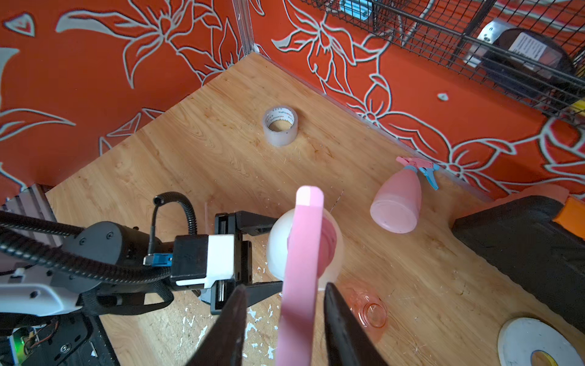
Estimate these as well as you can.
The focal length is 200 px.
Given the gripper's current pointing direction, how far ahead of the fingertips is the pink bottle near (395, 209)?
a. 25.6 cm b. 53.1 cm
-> a. 25.6 cm
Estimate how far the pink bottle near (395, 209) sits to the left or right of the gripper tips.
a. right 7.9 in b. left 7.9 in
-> a. right 7.9 in
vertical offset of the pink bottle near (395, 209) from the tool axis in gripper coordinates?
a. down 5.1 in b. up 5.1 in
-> a. down 5.1 in
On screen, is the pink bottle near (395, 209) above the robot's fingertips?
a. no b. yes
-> b. yes
